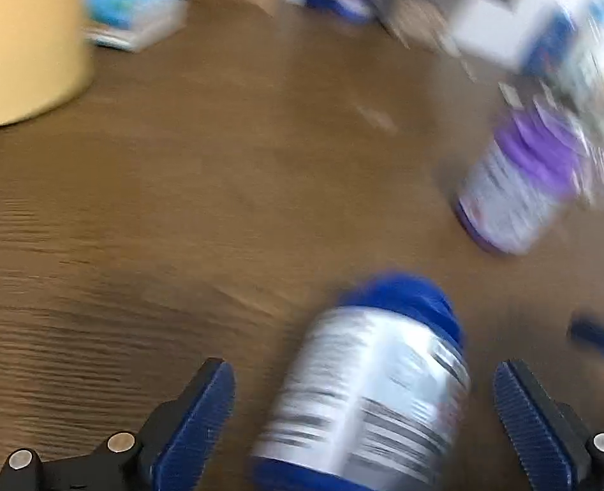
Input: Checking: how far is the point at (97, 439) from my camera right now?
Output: about 13 cm
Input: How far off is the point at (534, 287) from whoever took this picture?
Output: about 24 cm
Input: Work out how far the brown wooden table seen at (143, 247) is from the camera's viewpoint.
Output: about 19 cm
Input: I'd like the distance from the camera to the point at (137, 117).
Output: about 26 cm
